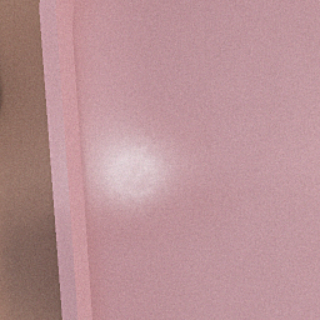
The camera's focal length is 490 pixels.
Query: Range to the tray seen at (299, 171)? Report lengths in cm. Answer in a sentence.
Result: The tray seen at (299, 171) sits about 21.7 centimetres away.
Query: distance between the tray seen at (299, 171) and the spot at pixel (13, 56)? Report lengths in cm. Tell me briefly.
Result: Close to 13.7 centimetres.
Query: Depth to the spot at pixel (258, 236), please. Report lengths in cm. Tell me briefly.
Result: About 21.9 centimetres from the camera.
Query: please estimate depth for the spot at pixel (13, 56)
Report lengths in cm. Tell me briefly.
Result: About 22.0 centimetres from the camera.
Query: How much distance separates the camera from the spot at pixel (188, 195)? Report lengths in cm. Tell me briefly.
Result: Looks like 21.8 centimetres.
